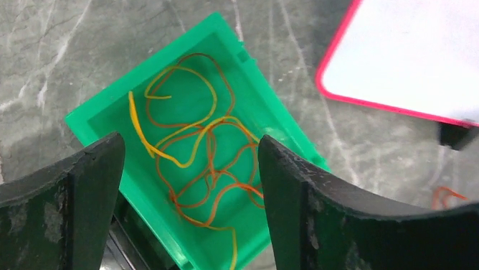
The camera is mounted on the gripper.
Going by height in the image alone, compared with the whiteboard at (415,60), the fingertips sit lower.
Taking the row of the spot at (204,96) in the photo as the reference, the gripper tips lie below it.
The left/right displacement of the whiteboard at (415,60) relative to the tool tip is 188 millimetres to the right.
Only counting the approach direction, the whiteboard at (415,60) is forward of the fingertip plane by 115 millimetres.
